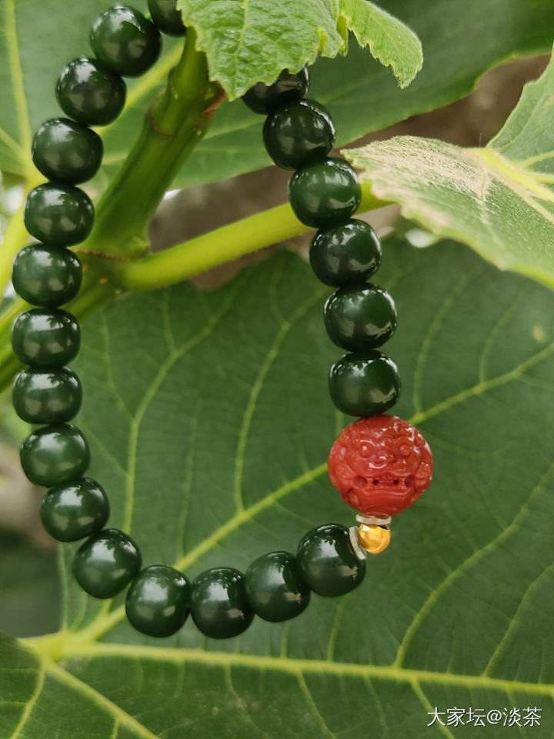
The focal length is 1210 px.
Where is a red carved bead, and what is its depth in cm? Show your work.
Location: (380, 465)
Endpoints: (328, 469), (432, 461)
Size in pixels = √((432 − 328)² + (469 − 461)²) = 104 px
Real size ≈ 1.2 cm
Depth = focal length × real size / size in pixels = 1210 × 1.2 / 104 = 14.0 cm
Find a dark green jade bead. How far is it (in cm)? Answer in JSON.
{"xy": [329, 561], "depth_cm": 14.1}
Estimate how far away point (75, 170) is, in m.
0.145
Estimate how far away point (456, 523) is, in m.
0.160
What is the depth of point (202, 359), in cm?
17.4
